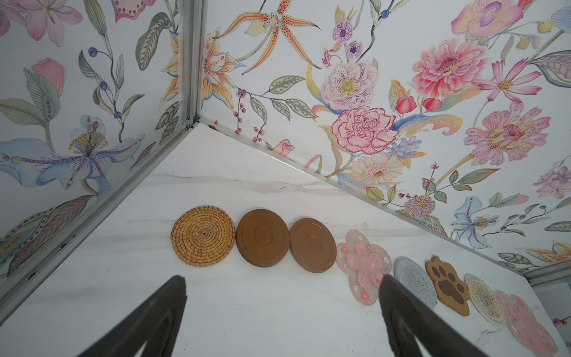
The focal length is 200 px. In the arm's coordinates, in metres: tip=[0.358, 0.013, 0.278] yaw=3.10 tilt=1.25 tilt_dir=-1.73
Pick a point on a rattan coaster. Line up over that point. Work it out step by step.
Rattan coaster: at (203, 232)
Going straight down, the gripper lands at: (214, 350)
Offset right in the picture ~ -0.054 m
Offset up in the picture ~ 0.154 m
Picture right, in the arm's axes = (cos(yaw), sin(yaw)) = (cos(3.10), sin(3.10)) = (-0.999, 0.042)
Picture up, in the arm's axes = (-sin(yaw), cos(yaw)) = (-0.042, -0.999)
Move = offset right * picture right + offset up * picture up = -0.054 * (-0.999, 0.042) + 0.154 * (-0.042, -0.999) = (0.047, -0.156) m
New position = tip + move = (0.358, 0.013) + (0.047, -0.156) = (0.405, -0.143) m
Length of the move = sqrt(0.047**2 + (-0.156)**2) = 0.163 m
Lined up before moving (within 0.02 m)? 0.163 >= 0.02, so no
